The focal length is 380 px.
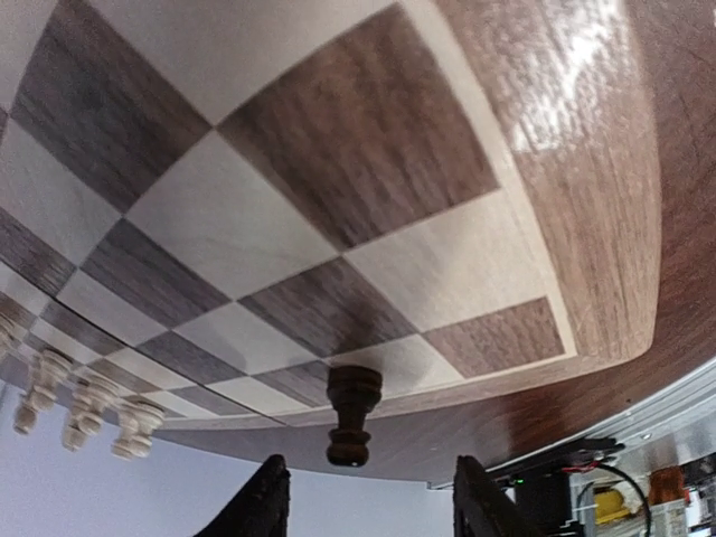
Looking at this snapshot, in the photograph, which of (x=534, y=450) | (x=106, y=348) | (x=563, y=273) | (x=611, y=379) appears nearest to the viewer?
(x=563, y=273)

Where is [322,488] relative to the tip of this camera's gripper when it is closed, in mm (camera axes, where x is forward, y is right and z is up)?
(368, -63, -233)

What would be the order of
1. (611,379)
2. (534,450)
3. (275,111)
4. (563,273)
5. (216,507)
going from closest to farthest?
(275,111) < (563,273) < (611,379) < (534,450) < (216,507)

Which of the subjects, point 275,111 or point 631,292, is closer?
point 275,111

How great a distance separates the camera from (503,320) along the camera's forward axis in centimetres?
8.0

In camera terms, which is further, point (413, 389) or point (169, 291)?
point (413, 389)

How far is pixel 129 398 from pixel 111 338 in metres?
0.087

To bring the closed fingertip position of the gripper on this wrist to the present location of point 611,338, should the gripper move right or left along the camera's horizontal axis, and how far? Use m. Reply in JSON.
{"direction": "right", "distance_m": 0.063}

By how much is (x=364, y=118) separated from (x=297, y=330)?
0.057 meters

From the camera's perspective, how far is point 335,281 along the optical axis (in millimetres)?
72

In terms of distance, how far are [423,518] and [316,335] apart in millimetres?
529

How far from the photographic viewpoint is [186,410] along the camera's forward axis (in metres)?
0.162

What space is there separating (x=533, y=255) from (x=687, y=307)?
0.360 feet

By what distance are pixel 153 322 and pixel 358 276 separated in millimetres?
62

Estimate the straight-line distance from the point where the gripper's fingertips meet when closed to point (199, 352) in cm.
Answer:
6.1

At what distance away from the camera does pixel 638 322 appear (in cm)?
7.8

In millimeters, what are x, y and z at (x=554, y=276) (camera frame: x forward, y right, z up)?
(67, 36, 1)

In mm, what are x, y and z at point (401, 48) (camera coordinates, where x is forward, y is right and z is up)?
(37, 4, 26)

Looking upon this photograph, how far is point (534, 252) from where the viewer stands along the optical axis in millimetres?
62

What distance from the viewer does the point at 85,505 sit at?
0.362m

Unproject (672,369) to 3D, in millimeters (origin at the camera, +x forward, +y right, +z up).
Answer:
(158, 169, -50)

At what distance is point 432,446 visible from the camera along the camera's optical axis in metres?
0.279

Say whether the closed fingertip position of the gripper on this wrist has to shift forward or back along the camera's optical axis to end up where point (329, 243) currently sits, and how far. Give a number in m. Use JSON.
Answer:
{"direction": "back", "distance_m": 0.029}

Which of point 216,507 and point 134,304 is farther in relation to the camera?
point 216,507

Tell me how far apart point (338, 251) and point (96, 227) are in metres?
0.051

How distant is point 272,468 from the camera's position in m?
0.083

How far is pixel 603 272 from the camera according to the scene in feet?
0.213
